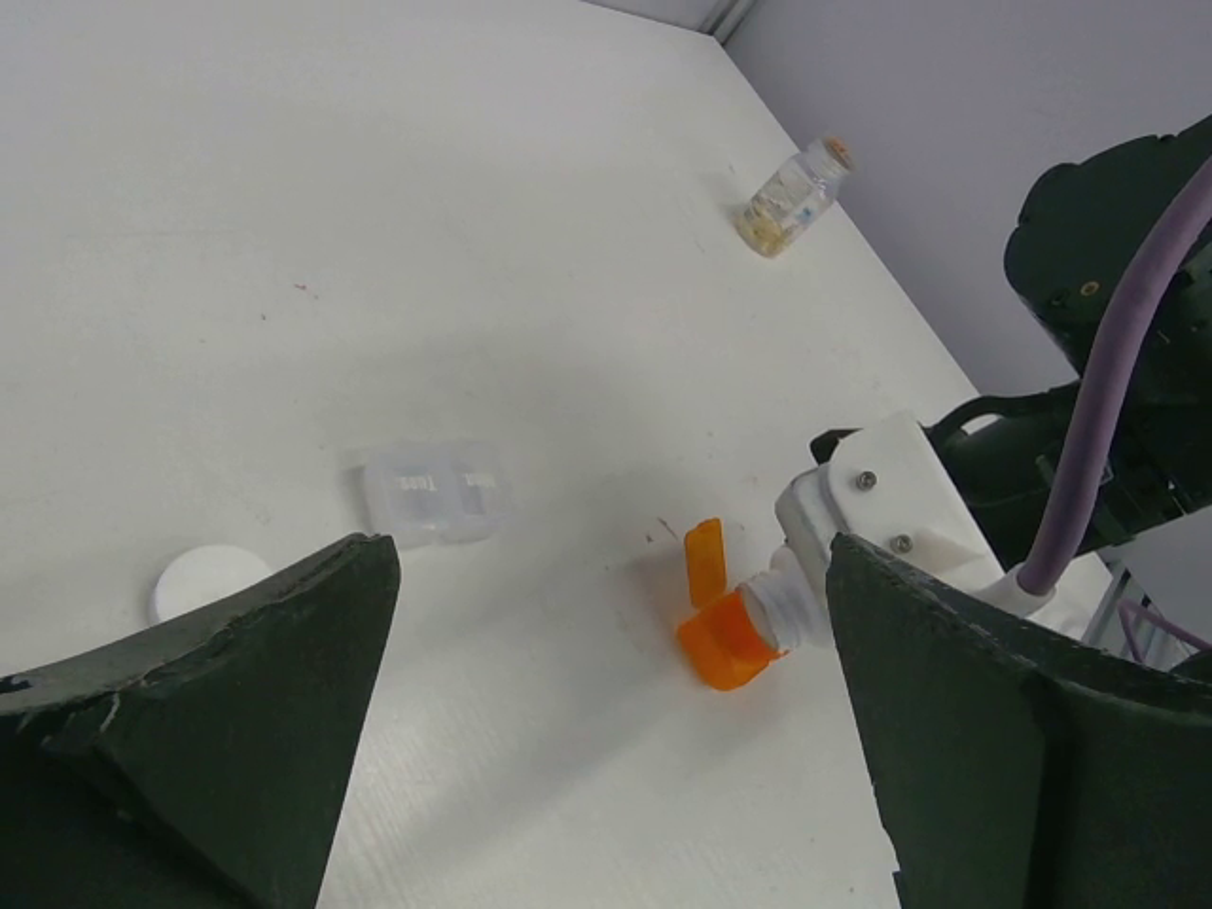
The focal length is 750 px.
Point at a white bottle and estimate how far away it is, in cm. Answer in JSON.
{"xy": [805, 184], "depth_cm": 57.6}
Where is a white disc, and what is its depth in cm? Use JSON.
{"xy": [203, 576], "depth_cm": 26.0}
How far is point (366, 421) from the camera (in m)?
0.330
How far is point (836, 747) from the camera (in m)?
0.387
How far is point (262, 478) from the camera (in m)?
0.290
